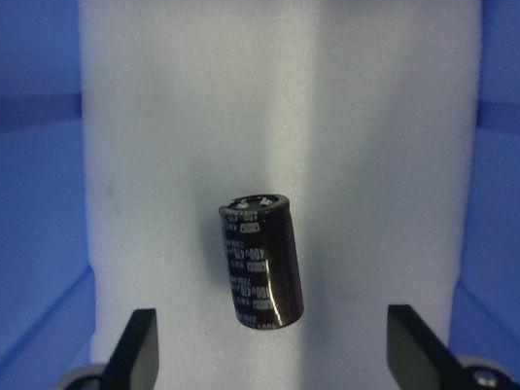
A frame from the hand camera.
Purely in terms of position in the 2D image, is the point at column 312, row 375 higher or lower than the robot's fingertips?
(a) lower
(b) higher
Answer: (a) lower
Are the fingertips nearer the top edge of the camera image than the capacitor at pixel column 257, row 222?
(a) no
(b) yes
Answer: (a) no
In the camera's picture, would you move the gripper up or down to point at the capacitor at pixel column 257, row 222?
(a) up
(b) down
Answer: (a) up
